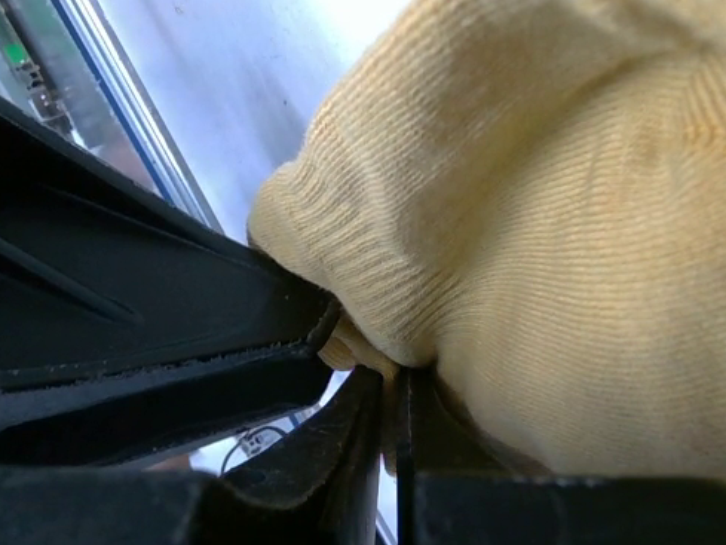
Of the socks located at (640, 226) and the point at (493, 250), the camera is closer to the socks located at (640, 226).
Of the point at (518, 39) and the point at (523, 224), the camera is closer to the point at (518, 39).
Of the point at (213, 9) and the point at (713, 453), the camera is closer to the point at (713, 453).
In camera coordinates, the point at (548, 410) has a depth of 4 in.
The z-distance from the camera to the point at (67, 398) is 4 in.
